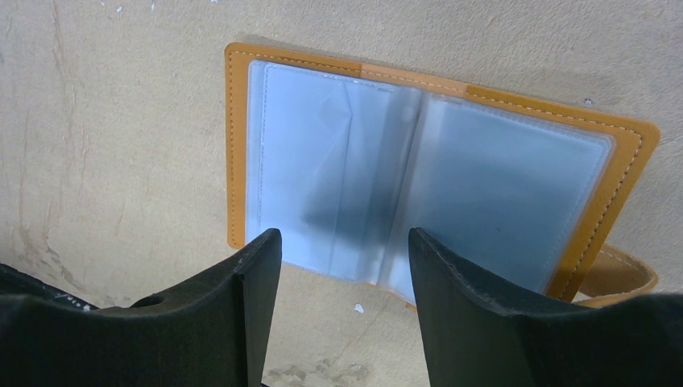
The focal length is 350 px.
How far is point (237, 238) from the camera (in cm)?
18.9
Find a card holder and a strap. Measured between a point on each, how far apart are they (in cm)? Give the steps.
Card holder: at (427, 185), depth ≈ 14.3 cm
Strap: at (615, 278), depth ≈ 13.5 cm
Gap in the image plane ≈ 8.1 cm
Depth gap = 14.3 - 13.5 = 0.8 cm
Distance = √(gap in the image plane² + depth gap²) = √(8.1² + 0.8²) = 8.1 cm
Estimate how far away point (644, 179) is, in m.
0.126
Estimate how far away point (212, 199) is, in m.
0.191
